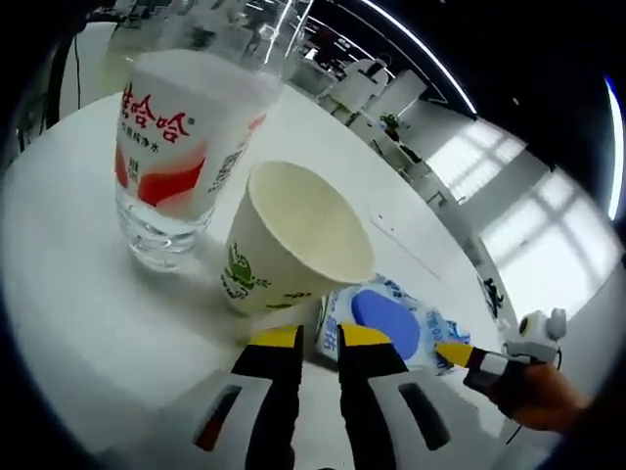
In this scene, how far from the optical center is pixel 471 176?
2815 millimetres

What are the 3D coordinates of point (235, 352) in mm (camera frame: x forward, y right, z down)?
(106, -53, 74)

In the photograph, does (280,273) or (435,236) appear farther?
(435,236)

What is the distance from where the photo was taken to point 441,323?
229 mm

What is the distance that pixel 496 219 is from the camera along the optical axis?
2.137m

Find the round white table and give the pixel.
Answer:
[78,323]

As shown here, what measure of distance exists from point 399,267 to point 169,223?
322 mm

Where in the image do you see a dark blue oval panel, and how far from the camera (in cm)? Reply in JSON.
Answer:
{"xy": [386, 323], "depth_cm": 18.0}

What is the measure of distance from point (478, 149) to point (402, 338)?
434.7 cm

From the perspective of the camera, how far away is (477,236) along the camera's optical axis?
91.03 inches

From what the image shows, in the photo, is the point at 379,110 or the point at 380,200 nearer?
the point at 380,200

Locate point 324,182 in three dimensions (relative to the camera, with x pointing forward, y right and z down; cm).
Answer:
(12.0, 0.2, -3.0)

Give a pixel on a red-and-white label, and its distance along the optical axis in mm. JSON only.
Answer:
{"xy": [182, 138], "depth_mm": 45}

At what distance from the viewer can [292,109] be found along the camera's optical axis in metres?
0.476

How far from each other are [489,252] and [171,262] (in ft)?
10.000

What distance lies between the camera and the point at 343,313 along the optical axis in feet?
0.542

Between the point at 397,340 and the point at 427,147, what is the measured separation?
16.745ft

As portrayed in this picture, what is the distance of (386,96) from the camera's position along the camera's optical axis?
4627 mm

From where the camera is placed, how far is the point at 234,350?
0.107m

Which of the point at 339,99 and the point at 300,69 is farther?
the point at 339,99
